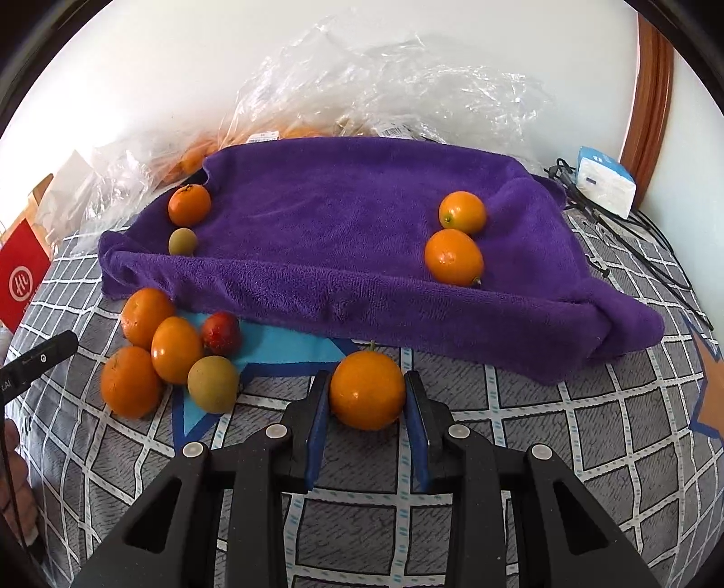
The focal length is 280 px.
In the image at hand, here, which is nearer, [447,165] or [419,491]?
[419,491]

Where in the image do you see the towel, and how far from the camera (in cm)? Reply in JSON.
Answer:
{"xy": [344, 217], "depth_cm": 20.1}

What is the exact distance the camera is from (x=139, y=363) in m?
0.105

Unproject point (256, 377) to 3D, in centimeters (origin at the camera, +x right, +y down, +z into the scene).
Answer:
(-5.5, 3.4, 12.8)

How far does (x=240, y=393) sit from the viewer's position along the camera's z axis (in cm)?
12.3

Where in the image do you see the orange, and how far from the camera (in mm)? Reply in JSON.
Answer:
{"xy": [368, 390], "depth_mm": 99}

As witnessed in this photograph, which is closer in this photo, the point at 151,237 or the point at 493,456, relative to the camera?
the point at 493,456

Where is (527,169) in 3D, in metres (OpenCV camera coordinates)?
(0.201, -0.175, 0.278)

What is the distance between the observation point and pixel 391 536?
0.080 m

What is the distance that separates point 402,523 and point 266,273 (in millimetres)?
123

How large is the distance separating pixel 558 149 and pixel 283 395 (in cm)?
52.6

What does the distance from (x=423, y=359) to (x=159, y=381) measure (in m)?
0.139

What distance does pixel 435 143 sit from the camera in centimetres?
23.7

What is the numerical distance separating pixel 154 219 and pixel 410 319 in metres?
0.233

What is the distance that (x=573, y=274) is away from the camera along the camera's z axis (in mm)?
121

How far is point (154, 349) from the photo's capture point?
0.355ft

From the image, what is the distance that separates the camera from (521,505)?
53 millimetres

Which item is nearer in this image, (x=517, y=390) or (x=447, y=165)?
(x=517, y=390)

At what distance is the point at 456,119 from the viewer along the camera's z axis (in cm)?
28.9
